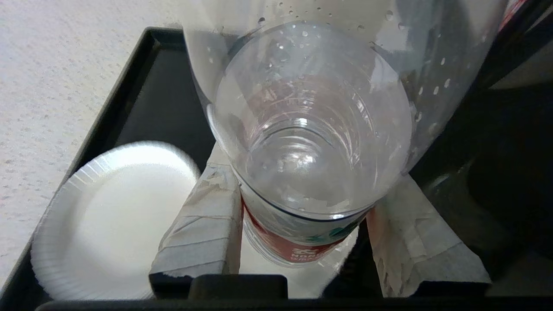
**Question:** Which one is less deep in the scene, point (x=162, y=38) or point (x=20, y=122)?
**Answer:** Point (x=20, y=122).

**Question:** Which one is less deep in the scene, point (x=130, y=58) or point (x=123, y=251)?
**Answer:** Point (x=123, y=251).

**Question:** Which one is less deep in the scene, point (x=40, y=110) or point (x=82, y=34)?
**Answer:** Point (x=40, y=110).

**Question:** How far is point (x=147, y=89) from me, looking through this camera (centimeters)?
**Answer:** 22.1 centimeters.

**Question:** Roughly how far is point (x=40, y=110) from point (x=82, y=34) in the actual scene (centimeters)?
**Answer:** 8.3 centimeters.

